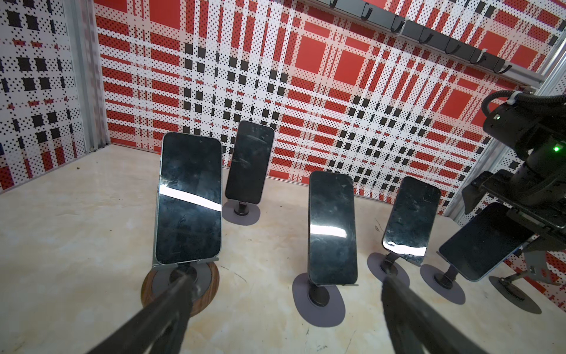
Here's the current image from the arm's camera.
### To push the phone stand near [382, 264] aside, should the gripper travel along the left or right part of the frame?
right

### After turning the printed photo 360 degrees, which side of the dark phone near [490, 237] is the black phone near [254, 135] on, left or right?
left

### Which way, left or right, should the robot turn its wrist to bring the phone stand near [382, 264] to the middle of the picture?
right

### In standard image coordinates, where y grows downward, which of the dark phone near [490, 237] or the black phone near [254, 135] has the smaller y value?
the black phone

